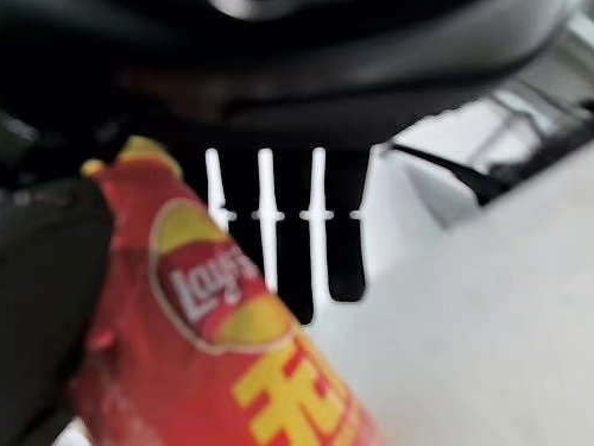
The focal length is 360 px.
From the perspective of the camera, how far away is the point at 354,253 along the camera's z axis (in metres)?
0.129

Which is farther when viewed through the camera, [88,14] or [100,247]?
[100,247]

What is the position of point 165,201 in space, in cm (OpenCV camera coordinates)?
(-3.4, -0.6, 9.2)

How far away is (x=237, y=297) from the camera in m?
0.091

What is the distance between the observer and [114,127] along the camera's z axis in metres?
0.065

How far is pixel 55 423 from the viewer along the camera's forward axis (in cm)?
7.4

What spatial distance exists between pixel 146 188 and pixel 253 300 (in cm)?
4.0

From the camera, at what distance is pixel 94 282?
0.072 meters

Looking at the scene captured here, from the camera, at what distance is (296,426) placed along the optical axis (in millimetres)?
80

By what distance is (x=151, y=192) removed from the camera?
91 mm

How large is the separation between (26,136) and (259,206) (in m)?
0.082

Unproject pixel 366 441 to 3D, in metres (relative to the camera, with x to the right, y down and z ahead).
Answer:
(0.017, 0.053, 0.087)

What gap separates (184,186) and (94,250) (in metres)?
0.032

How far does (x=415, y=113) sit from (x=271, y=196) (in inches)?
2.47

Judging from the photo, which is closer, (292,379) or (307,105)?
(307,105)

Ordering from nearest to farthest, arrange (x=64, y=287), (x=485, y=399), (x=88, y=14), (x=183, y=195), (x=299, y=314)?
(x=88, y=14) < (x=64, y=287) < (x=183, y=195) < (x=299, y=314) < (x=485, y=399)

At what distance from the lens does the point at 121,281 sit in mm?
80

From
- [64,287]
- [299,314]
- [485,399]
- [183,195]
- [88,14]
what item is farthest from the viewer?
[485,399]

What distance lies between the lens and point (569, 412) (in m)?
0.164

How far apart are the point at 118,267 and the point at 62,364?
23 mm

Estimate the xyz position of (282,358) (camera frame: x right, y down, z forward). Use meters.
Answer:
(-0.004, 0.034, 0.088)

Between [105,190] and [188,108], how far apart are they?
1.31 inches
